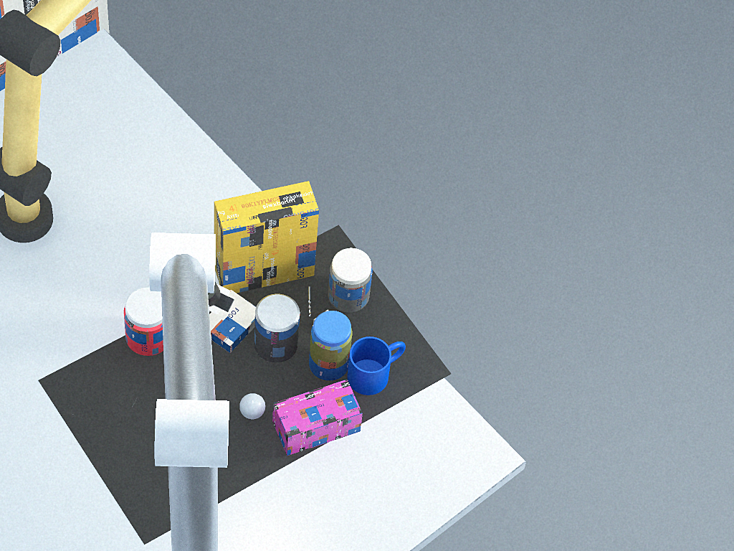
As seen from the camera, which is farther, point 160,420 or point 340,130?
point 340,130

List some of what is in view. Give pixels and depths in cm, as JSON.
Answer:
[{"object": "jar", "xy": [330, 346], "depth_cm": 341.2}, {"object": "box", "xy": [317, 417], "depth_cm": 340.3}]

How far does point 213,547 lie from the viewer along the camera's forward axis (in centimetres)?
302.0

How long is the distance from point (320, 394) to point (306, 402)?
2.8 cm

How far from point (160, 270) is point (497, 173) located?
157.3 cm

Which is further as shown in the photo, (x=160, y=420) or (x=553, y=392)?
(x=553, y=392)

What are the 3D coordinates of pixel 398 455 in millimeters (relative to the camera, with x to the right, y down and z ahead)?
(53, 298, 3450)

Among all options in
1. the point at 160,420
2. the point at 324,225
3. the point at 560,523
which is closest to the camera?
the point at 160,420

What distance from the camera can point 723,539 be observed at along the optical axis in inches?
160.79

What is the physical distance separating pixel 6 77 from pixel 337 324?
66.4cm

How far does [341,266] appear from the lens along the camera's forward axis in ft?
11.520

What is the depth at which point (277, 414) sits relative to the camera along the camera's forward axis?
341.1cm

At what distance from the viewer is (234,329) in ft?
11.569

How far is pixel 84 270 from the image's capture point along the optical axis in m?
3.601

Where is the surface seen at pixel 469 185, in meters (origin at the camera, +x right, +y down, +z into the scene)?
(0.221, -0.193, 4.489)

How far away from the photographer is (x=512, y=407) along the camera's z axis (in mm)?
4210

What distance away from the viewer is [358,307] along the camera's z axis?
3.573 metres

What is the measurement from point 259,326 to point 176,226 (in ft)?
1.023
